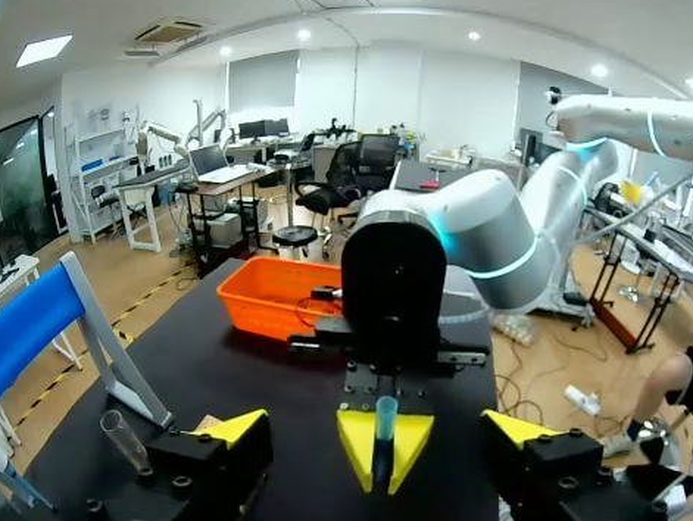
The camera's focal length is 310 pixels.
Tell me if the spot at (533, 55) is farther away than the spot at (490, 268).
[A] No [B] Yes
B

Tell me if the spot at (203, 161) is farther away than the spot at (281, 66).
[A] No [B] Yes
A

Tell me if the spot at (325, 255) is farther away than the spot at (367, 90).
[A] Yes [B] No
B

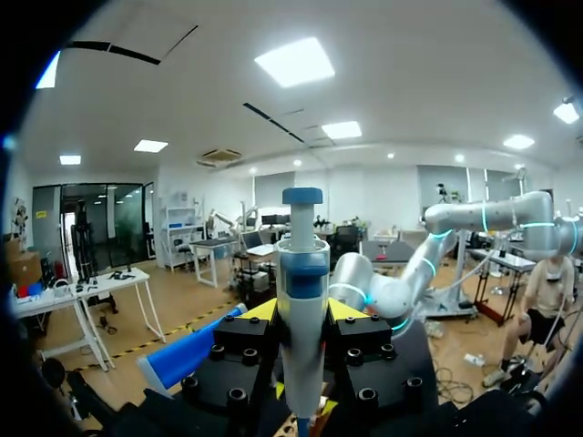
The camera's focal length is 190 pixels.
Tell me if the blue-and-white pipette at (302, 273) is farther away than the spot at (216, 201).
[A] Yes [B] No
B

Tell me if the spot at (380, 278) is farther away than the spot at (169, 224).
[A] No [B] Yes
A

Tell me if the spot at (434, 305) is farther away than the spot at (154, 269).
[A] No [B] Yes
A

